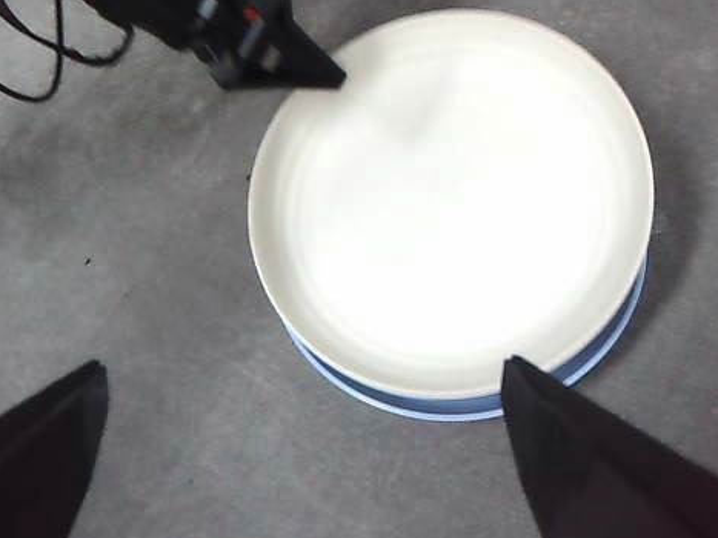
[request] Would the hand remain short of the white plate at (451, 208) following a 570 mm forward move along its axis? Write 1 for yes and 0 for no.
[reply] 0
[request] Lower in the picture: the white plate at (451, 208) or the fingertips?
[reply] the fingertips
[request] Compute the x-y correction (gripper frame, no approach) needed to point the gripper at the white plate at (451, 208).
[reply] right 79 mm, then down 61 mm
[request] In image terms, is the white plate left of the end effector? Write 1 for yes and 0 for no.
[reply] 0
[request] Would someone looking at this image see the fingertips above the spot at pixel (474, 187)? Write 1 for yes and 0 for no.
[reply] 0
